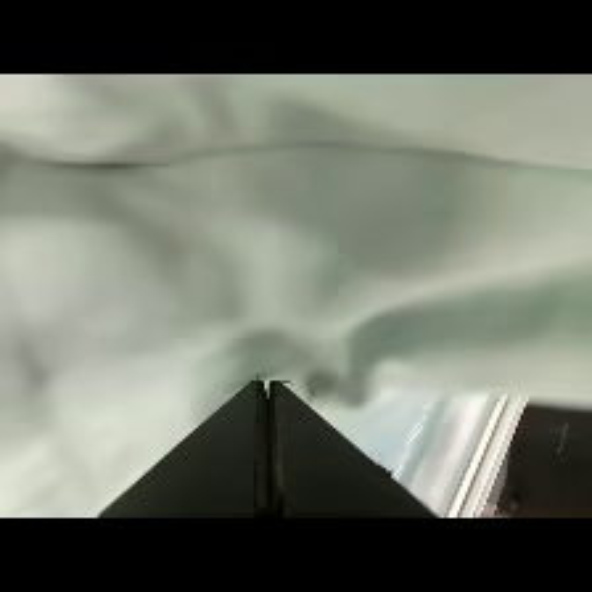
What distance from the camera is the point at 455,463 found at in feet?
1.302
